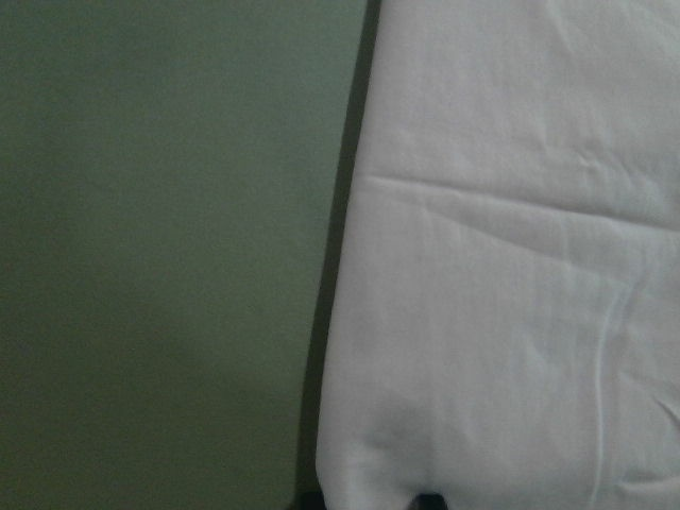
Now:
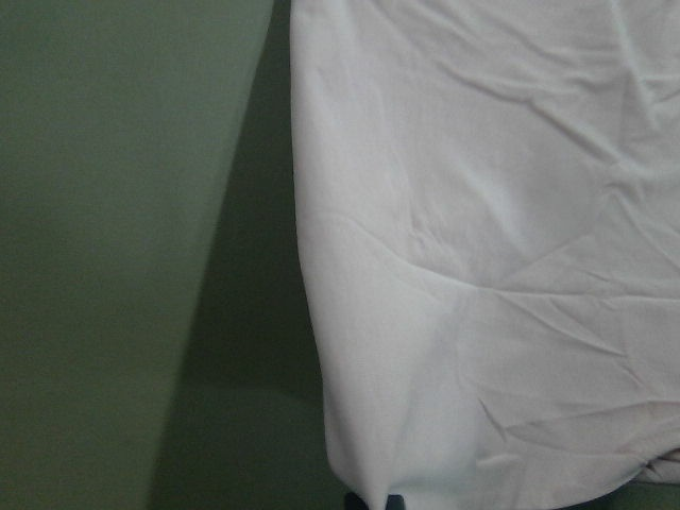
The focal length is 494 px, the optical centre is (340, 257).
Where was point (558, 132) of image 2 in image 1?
out of view
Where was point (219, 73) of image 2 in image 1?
out of view
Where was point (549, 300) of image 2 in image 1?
out of view
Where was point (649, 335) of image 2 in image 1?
out of view
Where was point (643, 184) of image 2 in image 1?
out of view
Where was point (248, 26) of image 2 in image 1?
out of view
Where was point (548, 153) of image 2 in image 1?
out of view
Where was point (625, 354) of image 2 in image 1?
out of view
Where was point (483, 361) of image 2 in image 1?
out of view
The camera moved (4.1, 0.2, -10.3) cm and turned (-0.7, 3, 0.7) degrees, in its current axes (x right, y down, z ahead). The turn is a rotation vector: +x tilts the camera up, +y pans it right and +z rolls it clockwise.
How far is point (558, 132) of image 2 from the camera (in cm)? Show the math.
Match in image 1: out of view, so can't triangulate
Estimated depth ≈ 29.6 cm
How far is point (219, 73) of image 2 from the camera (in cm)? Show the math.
Match in image 1: out of view, so can't triangulate
Estimated depth ≈ 26.1 cm
